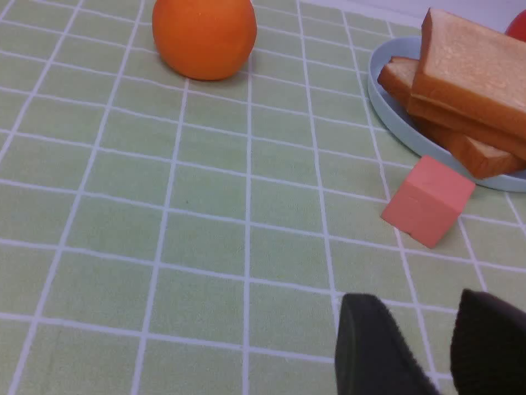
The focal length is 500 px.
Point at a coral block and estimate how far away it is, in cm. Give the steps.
Pixel: (428, 200)
Endpoints: (408, 234), (450, 167)
Size in the image = sqrt((450 - 408)^2 + (234 - 167)^2) = 79 px
True size: about 4.7 cm
Depth = focal length * true size / size in the image = 500 * 4.7 / 79 = 29.7 cm
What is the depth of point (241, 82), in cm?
39.4
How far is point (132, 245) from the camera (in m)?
0.260
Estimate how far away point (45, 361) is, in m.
0.208
